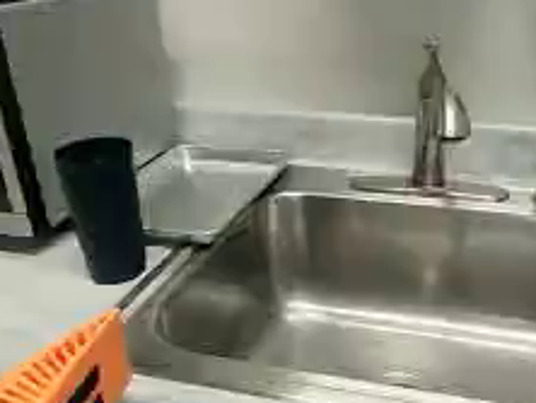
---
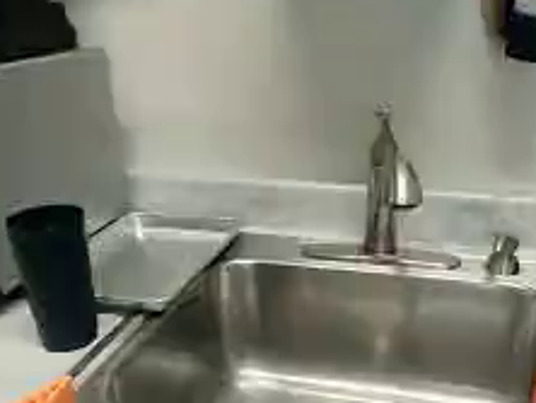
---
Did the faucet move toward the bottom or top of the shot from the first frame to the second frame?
bottom
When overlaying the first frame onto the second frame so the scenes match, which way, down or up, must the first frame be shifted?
down
